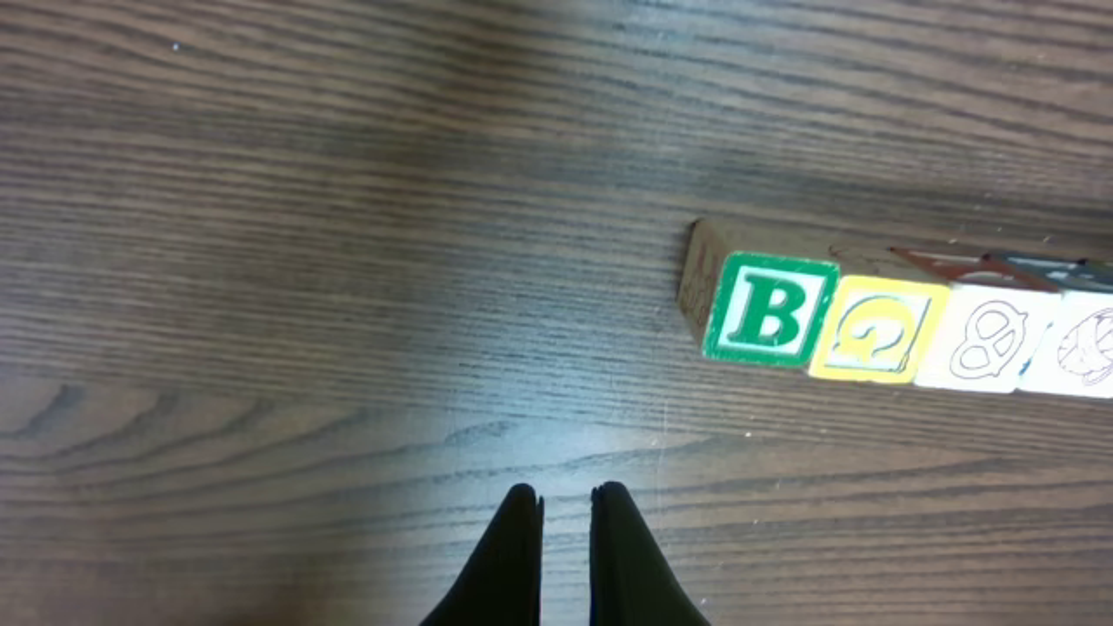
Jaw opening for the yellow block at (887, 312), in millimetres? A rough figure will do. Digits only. 29
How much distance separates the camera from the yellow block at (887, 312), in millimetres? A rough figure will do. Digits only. 144
